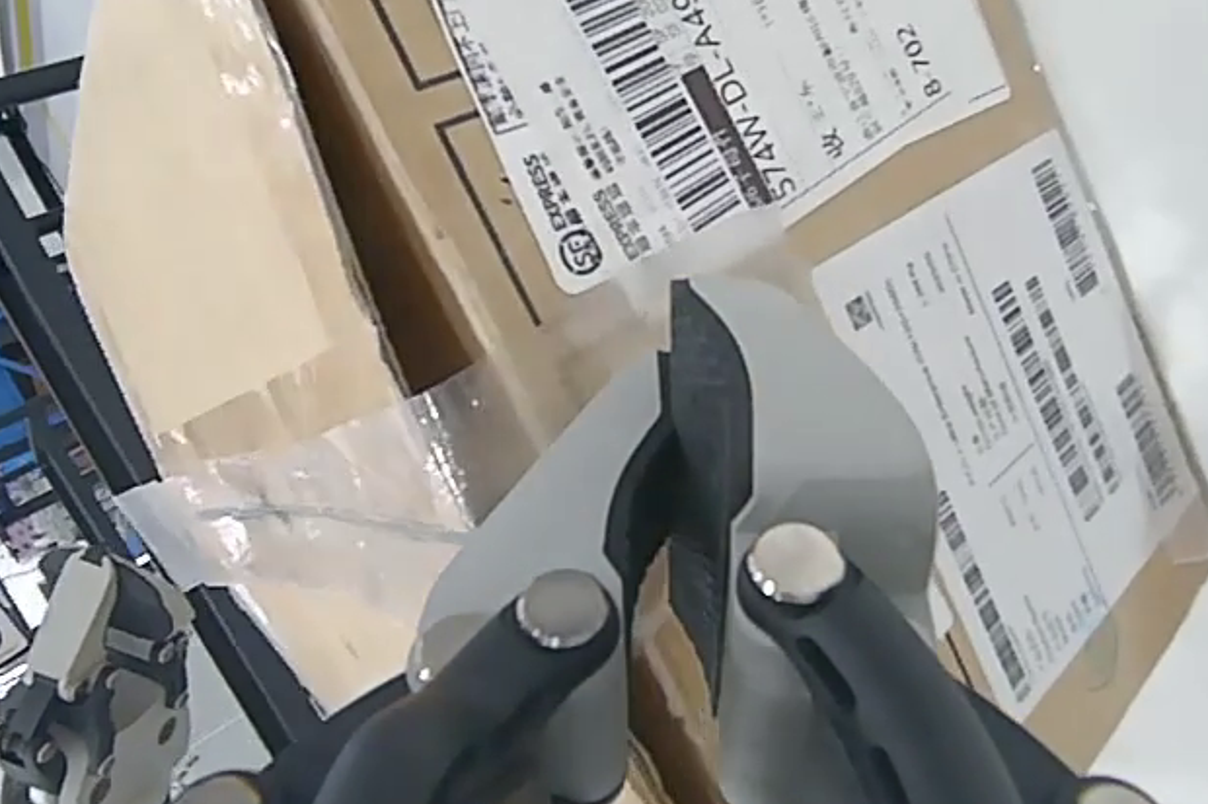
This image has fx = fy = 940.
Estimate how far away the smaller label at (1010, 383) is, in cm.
20.7
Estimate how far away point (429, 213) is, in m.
0.121
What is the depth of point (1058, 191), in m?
0.219
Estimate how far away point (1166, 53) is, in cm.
20.7
